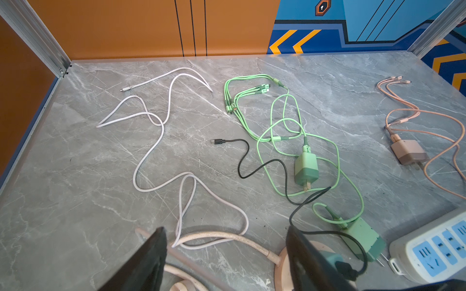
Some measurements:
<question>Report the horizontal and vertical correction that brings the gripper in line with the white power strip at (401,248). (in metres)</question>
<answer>right by 0.262 meters, then down by 0.158 meters</answer>
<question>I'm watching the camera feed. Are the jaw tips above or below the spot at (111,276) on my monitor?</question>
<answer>above</answer>
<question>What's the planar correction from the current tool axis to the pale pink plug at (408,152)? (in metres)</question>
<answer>right by 0.370 meters, then down by 0.080 meters</answer>
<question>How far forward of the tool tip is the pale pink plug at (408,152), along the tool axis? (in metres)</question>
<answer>0.227 meters</answer>
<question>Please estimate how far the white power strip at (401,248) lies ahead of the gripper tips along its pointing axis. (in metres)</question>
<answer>0.090 meters</answer>
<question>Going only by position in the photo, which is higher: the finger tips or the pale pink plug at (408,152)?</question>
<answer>the pale pink plug at (408,152)</answer>
